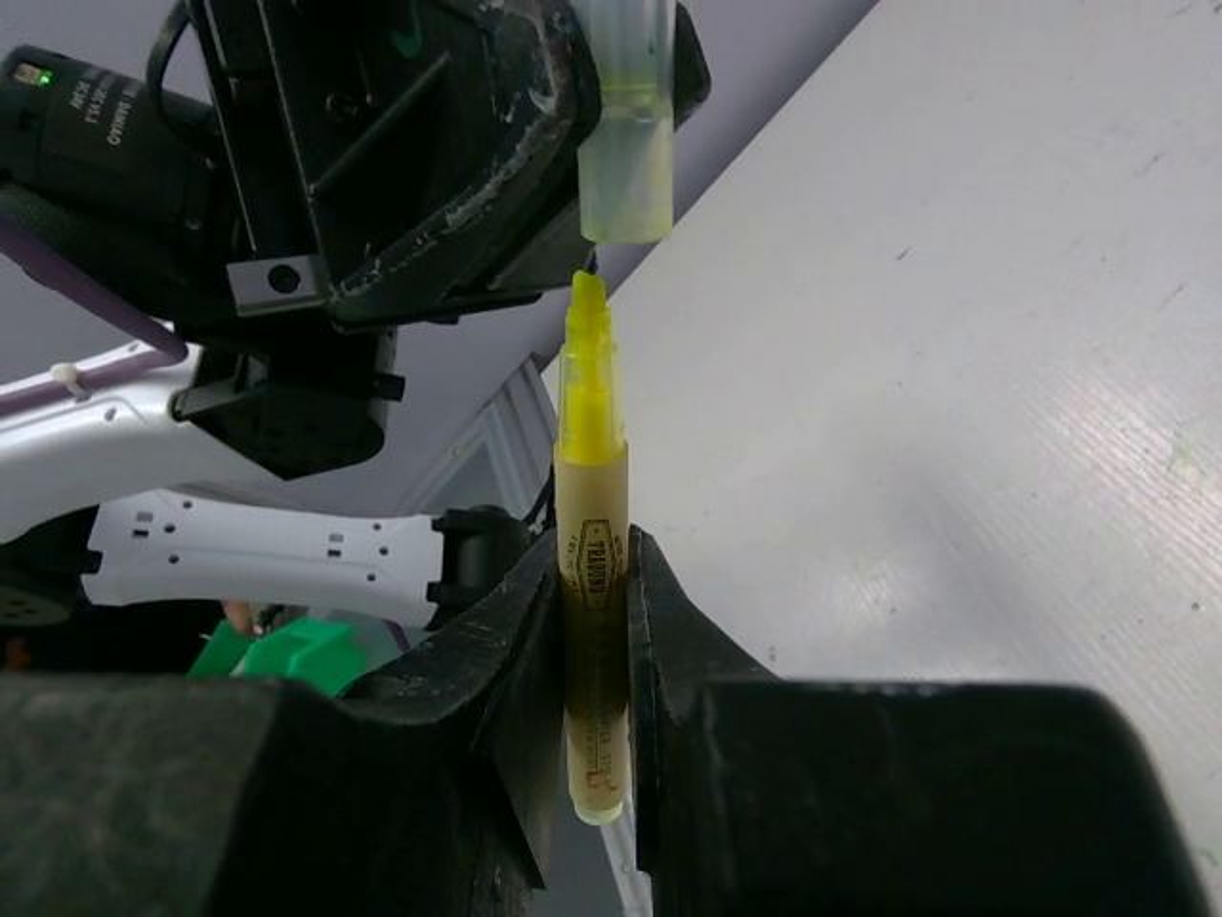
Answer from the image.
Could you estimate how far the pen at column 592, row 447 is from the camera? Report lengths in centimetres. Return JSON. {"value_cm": 10.7}
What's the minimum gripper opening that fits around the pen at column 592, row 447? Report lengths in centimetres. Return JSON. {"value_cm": 1.0}
